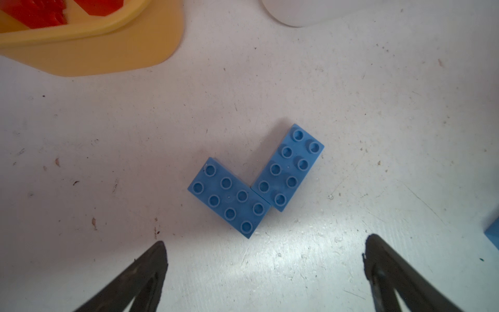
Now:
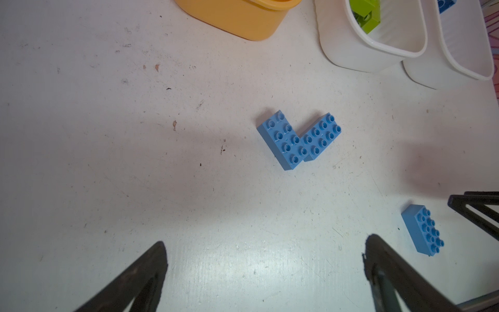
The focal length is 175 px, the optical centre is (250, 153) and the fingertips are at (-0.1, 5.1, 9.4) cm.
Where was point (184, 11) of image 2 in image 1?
[65, 76]
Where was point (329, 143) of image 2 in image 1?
[301, 177]
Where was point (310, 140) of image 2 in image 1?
[265, 187]
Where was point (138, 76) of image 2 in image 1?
[42, 182]
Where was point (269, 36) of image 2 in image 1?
[182, 42]
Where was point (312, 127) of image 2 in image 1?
[268, 161]
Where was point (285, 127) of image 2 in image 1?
[220, 183]
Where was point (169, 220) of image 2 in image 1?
out of view
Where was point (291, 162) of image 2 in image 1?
[242, 232]
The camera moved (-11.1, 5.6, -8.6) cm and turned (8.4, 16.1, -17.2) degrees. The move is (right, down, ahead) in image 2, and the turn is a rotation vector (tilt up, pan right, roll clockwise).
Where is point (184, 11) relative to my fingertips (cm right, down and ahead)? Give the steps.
In image 1: (65, 76)
Lens distortion: small
Without the rotation = (65, 76) rotated by (-8.4, -16.1, 17.2) degrees = (-11, 6)
Disparity in x = -11 − 184 = -195 px
Pixels from centre = -11 − 250 = -261 px
Depth = (focal length × move right − pixels from centre × move ahead) / disparity = (175 × (-11.1) − (-261) × (-8.6)) / (-195) = (-1942.5 − 2244.6) / (-195) = -4187.1 / (-195) = 21.5 cm
Right of the camera ≈ -8.1 cm
Down from the camera ≈ -16.4 cm
Offset = (right, down, depth) − fingertips = (-8.1, -16.4, 21.5) − (-0.1, 5.1, 9.4) = (-8.0, -21.5, 12.1) cm
Between the fingers? no
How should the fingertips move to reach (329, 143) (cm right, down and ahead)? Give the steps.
In image 1: (301, 177)
Lens distortion: small
Without the rotation = (301, 177) rotated by (-8.4, -16.1, 17.2) degrees = (239, 209)
Disparity in x = 239 − 329 = -90 px
Pixels from centre = 239 − 250 = -11 px
Depth = (focal length × move right − pixels from centre × move ahead) / disparity = (175 × (-11.1) − (-11) × (-8.6)) / (-90) = (-1942.5 − 94.6) / (-90) = -2037.1 / (-90) = 22.6 cm
Right of the camera = (x − centre x) × depth / focal length = (329 − 250) × 22.6 / 175 = 10.2 cm
Down from the camera = (y − centre y) × depth / focal length = (143 − 153) × 22.6 / 175 = -1.3 cm
Offset = (right, down, depth) − fingertips = (10.2, -1.3, 22.6) − (-0.1, 5.1, 9.4) = (10.3, -6.4, 13.2) cm
Between the fingers? no
